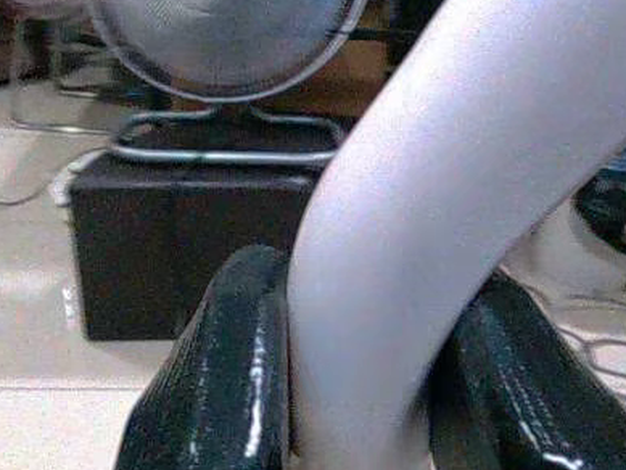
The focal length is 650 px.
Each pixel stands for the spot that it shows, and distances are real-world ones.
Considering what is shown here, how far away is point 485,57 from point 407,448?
5.0cm

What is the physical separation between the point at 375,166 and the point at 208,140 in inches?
39.16

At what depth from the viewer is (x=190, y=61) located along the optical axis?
0.951 metres

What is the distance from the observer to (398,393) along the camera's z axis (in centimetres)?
7.9

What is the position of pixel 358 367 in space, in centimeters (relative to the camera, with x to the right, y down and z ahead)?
(0.5, 1.5, 7.5)

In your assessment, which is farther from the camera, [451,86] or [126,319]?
[126,319]

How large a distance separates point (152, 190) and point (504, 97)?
0.904 m

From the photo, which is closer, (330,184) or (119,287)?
(330,184)

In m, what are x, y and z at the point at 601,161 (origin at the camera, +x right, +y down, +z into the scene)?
(0.031, -0.008, 0.070)

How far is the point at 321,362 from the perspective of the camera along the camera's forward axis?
0.073 meters

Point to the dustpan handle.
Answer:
(493, 206)

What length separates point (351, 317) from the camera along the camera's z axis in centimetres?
7.2

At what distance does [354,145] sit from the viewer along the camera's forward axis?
73 millimetres

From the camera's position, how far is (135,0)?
0.939 m

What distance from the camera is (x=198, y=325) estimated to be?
0.073 metres

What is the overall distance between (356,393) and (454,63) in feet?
0.125

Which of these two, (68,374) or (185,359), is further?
(68,374)

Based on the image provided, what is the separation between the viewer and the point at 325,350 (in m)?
0.073
